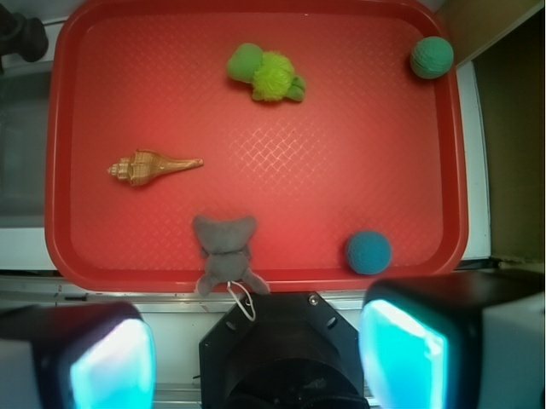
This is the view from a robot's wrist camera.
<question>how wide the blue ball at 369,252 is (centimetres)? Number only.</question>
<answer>4</answer>
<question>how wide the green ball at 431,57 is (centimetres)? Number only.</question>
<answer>4</answer>
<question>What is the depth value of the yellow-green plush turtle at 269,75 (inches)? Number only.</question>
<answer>10</answer>
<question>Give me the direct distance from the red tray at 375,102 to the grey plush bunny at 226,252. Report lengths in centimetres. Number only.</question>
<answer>20</answer>
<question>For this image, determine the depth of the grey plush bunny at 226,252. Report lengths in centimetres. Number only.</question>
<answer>24</answer>
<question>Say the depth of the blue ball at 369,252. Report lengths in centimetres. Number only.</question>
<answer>24</answer>
